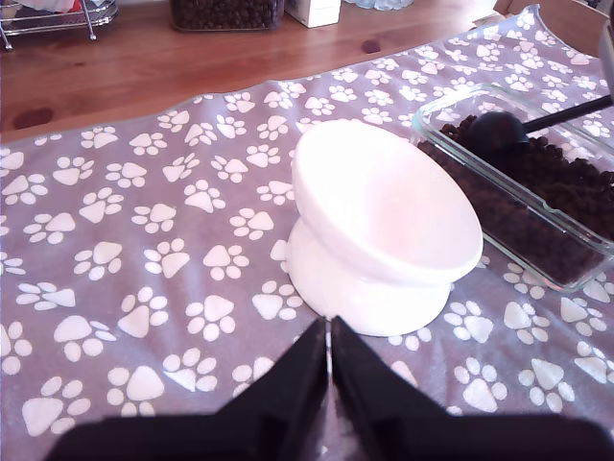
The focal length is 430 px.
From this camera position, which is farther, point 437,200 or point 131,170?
point 131,170

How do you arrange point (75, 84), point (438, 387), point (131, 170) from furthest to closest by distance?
point (75, 84), point (131, 170), point (438, 387)

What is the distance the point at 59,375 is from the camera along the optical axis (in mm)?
236

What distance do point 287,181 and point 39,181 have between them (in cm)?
19.2

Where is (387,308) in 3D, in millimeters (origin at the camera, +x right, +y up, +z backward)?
(45, -44, -264)

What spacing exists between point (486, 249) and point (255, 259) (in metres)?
0.18

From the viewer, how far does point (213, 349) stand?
0.26m

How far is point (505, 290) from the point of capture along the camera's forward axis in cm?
31.7

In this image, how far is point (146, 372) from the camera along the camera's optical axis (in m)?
0.24

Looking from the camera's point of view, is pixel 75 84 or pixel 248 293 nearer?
pixel 248 293

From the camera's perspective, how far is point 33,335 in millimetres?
246

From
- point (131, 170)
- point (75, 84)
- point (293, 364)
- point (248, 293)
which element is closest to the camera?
point (293, 364)

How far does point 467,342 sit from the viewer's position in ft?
0.93

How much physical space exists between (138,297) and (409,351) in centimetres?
17.5

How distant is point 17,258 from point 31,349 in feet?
0.25

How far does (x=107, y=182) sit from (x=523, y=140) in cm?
33.3

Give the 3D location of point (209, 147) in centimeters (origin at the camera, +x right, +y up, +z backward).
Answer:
(-9.2, 7.8, -38.5)

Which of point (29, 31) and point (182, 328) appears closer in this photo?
point (182, 328)

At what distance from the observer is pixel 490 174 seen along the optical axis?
310 mm

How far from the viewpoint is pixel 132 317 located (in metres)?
0.27

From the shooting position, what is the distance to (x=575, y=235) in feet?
0.91

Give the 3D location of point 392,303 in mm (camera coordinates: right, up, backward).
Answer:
(48, -41, -261)

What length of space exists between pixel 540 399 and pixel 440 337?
0.07m
